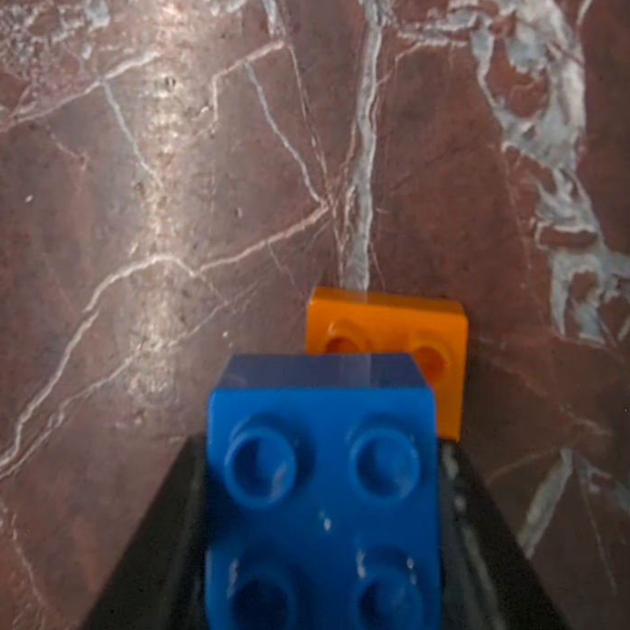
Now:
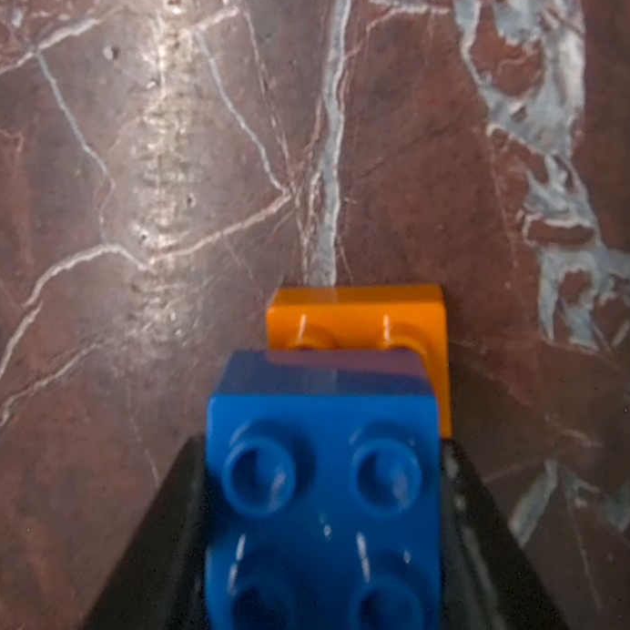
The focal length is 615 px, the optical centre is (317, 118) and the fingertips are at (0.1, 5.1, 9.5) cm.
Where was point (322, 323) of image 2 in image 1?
[356, 322]
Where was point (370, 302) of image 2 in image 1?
[397, 305]
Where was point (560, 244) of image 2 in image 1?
[568, 247]
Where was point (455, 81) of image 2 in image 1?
[473, 104]
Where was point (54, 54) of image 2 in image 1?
[118, 82]
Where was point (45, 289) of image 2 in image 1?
[102, 296]
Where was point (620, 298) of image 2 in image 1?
[623, 296]
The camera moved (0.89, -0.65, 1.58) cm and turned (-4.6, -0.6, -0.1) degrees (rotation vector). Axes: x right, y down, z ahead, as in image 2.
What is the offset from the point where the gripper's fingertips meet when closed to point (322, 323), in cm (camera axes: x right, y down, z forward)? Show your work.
Match in image 1: (356, 322)
Lens distortion: small
Corrected for the turn = (356, 322) rotated by (4.6, 0.6, 0.1) degrees = (361, 269)
Shift in y = 269 - 323 = -54 px
Pixels from centre = 269 - 118 = 151 px
Depth = (focal length * move down - pixels from centre * move ahead) / shift = (615 * (-0.65) - 151 * 1.58) / (-54) = (-399.75 - 238.58) / (-54) = -638.33 / (-54) = 11.8 cm
Right of the camera: about 0.1 cm
Down from the camera: about 3.7 cm
Offset = (right, down, depth) - fingertips = (0.1, 3.7, 11.8) - (0.1, 5.1, 9.5) = (0.0, -1.4, 2.3) cm
Would the fingertips close on that exact spot? no
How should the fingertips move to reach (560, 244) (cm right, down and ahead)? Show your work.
Match in image 1: (568, 247)
Lens distortion: small
Corrected for the turn = (568, 247) rotated by (4.6, 0.6, 0.1) degrees = (572, 197)
Shift in y = 197 - 244 = -47 px
Pixels from centre = 197 - 118 = 79 px
Depth = (focal length * move down - pixels from centre * move ahead) / shift = (615 * (-0.65) - 79 * 1.58) / (-47) = (-399.75 - 124.82) / (-47) = -524.57 / (-47) = 11.2 cm
Right of the camera: about 4.4 cm
Down from the camera: about 2.1 cm
Offset = (right, down, depth) - fingertips = (4.4, 2.1, 11.2) - (0.1, 5.1, 9.5) = (4.3, -3.0, 1.7) cm
Would the fingertips close on that exact spot? no
